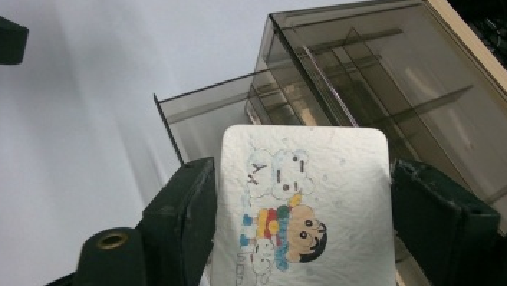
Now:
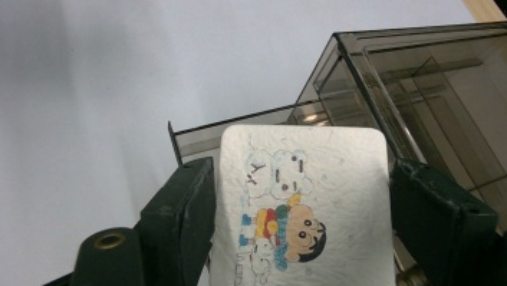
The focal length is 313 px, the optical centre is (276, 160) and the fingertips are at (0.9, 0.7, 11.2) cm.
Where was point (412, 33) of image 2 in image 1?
[331, 10]
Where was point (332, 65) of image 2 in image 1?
[271, 40]
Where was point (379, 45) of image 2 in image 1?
[306, 20]
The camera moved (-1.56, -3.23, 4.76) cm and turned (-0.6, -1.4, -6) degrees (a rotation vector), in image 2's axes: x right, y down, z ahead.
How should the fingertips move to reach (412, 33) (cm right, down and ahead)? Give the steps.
Match in image 1: (331, 10)
Lens distortion: small
Without the rotation = (331, 10) rotated by (0.6, 1.4, 6) degrees = (355, 12)
Parallax in x = 355 - 412 = -57 px
Pixels from centre = 355 - 276 = 79 px
Depth = (focal length × move right - pixels from centre × move ahead) / parallax = (313 × (-1.56) - 79 × 4.76) / (-57) = (-488.28 - 376.04) / (-57) = -864.32 / (-57) = 15.2 cm
Right of the camera = (x - centre x) × depth / focal length = (412 - 276) × 15.2 / 313 = 6.6 cm
Down from the camera = (y - centre y) × depth / focal length = (33 - 160) × 15.2 / 313 = -6.2 cm
Offset = (right, down, depth) - fingertips = (6.6, -6.2, 15.2) - (0.9, 0.7, 11.2) = (5.7, -6.9, 4.0) cm
If I closed now, would that point be between the fingertips? no
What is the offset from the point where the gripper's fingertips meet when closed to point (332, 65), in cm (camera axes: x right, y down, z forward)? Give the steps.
Match in image 1: (271, 40)
Lens distortion: small
Without the rotation = (271, 40) rotated by (0.6, 1.4, 6) degrees = (291, 37)
Parallax in x = 291 - 332 = -41 px
Pixels from centre = 291 - 276 = 15 px
Depth = (focal length × move right - pixels from centre × move ahead) / parallax = (313 × (-1.56) - 15 × 4.76) / (-41) = (-488.28 - 71.4) / (-41) = -559.68 / (-41) = 13.7 cm
Right of the camera = (x - centre x) × depth / focal length = (332 - 276) × 13.7 / 313 = 2.5 cm
Down from the camera = (y - centre y) × depth / focal length = (65 - 160) × 13.7 / 313 = -4.2 cm
Offset = (right, down, depth) - fingertips = (2.5, -4.2, 13.7) - (0.9, 0.7, 11.2) = (1.6, -4.9, 2.5) cm
If I closed now, would that point be between the fingertips? no
